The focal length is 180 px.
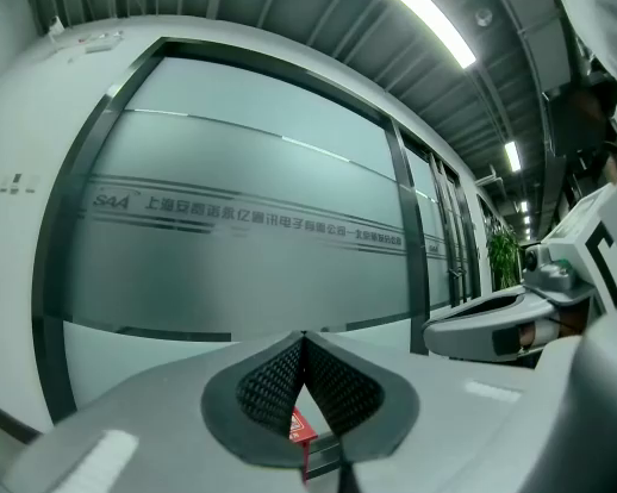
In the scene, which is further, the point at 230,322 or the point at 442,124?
the point at 442,124

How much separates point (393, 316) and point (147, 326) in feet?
4.319

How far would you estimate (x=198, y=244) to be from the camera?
0.667m

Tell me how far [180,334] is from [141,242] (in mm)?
400

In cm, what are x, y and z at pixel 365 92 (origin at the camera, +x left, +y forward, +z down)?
(-59.0, 145.3, -156.9)

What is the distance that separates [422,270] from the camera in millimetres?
1153

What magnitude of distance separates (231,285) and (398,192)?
1.385 meters

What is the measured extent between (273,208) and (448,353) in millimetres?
835

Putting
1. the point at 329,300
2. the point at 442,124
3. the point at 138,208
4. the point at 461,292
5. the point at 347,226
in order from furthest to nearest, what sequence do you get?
the point at 442,124, the point at 461,292, the point at 347,226, the point at 329,300, the point at 138,208

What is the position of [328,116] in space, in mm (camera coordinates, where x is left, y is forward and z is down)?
(-156, 1179, -988)

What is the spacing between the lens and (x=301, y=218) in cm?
90.9

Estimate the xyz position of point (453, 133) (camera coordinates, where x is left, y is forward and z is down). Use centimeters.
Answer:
(-250.4, 230.9, -191.6)

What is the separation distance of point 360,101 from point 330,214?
1.207 m

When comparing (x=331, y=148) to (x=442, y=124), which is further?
(x=442, y=124)

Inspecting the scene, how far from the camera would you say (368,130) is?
4.513 feet

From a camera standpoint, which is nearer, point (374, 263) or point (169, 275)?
point (169, 275)

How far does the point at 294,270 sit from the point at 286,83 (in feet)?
4.511

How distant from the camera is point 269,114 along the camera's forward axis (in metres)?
0.949

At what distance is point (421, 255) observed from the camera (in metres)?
1.175

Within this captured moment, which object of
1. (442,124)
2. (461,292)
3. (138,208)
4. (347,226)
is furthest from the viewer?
(442,124)

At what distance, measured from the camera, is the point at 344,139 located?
1197mm

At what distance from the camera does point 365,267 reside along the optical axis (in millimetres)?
1039

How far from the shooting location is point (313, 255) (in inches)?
35.41
